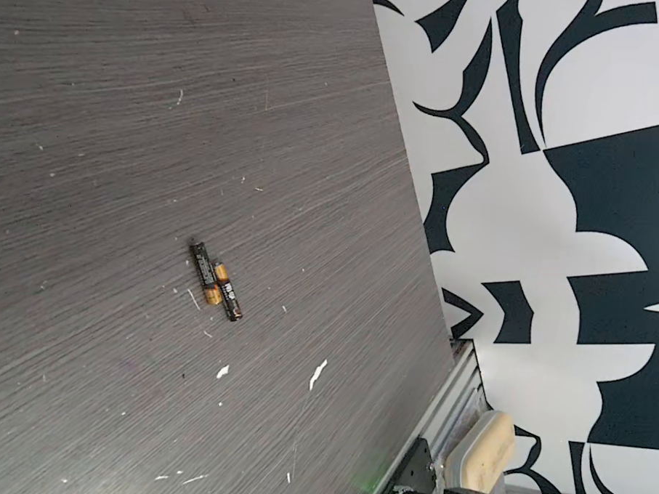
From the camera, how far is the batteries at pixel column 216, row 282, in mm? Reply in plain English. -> The batteries at pixel column 216, row 282 appears at a camera distance of 371 millimetres.
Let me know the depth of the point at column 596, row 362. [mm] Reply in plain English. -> The point at column 596, row 362 is at a depth of 653 millimetres.
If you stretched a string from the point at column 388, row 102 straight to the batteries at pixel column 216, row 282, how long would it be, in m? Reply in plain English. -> Straight-line distance, the point at column 388, row 102 to the batteries at pixel column 216, row 282: 0.352 metres.
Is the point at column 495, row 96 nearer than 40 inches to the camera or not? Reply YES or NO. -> YES
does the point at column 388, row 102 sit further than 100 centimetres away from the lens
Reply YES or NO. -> NO
